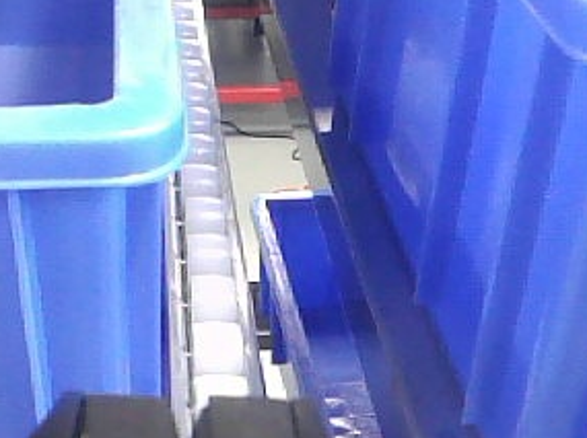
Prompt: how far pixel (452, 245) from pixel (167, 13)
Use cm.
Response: Roughly 14.0 centimetres.

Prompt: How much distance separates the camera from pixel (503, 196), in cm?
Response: 31.6 centimetres, roughly.

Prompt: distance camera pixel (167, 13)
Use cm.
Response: Roughly 27.5 centimetres from the viewpoint.

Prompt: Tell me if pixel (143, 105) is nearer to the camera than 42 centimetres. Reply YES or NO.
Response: YES.

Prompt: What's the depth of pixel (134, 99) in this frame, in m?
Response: About 0.241 metres from the camera.

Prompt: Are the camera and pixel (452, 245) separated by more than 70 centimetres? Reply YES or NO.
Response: NO.

